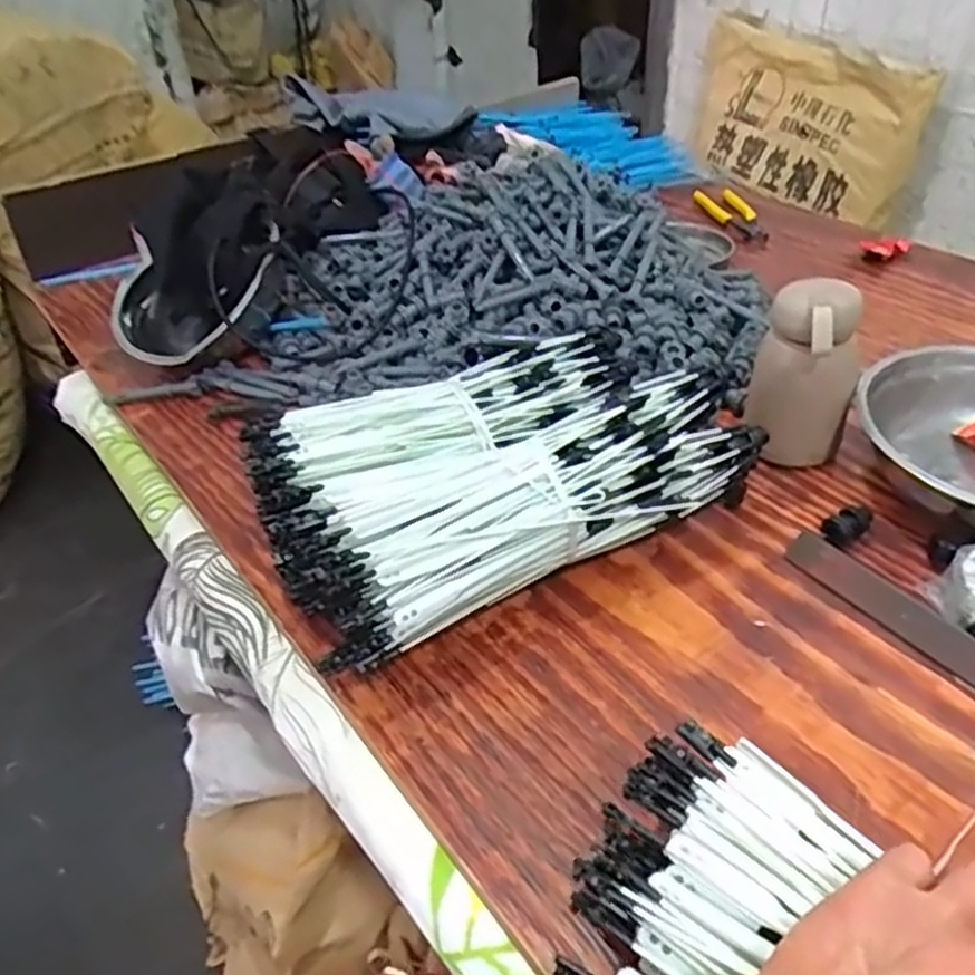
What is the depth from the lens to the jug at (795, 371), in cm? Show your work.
Edge pixels: (833, 277), (779, 465)
Actual span parallel to the image plane ≈ 16.1 cm
Apparent span = sqrt((833 - 779)^2 + (465 - 277)^2) = 196 px
Focal length ≈ 830 px
Depth = focal length * actual span / apparent span = 830 * 16.1 / 196 = 68.2 cm
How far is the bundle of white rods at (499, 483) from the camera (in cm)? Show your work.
Edge pixels: (278, 574), (695, 372)
Actual span parallel to the image plane ≈ 34.0 cm
Apparent span = sqrt((695 - 278)^2 + (574 - 372)^2) = 463 px
Depth = focal length * actual span / apparent span = 830 * 34.0 / 463 = 61.0 cm
